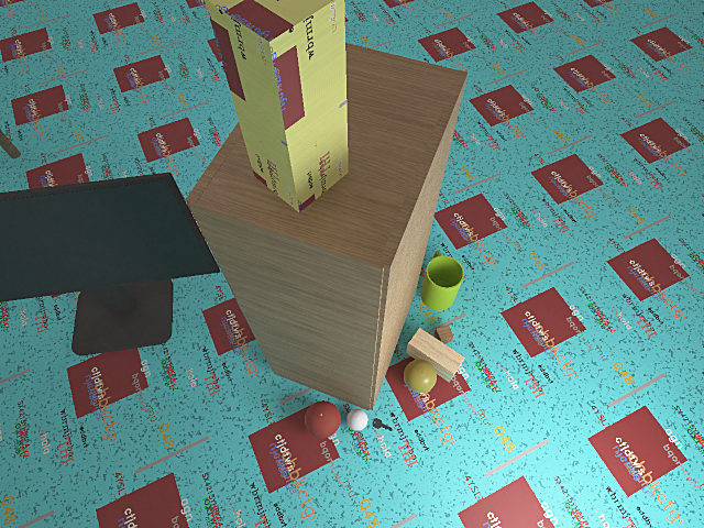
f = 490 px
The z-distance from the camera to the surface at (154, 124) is 143.4 centimeters.
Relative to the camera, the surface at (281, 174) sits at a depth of 48.3 centimeters.
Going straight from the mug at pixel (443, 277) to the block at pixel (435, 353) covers 20.9 centimeters.
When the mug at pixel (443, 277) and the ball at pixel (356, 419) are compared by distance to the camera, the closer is the ball.
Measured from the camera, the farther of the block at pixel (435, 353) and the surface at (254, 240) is the block at pixel (435, 353).
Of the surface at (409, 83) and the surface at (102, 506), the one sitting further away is the surface at (102, 506).
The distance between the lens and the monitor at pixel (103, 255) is 90.9 centimeters.
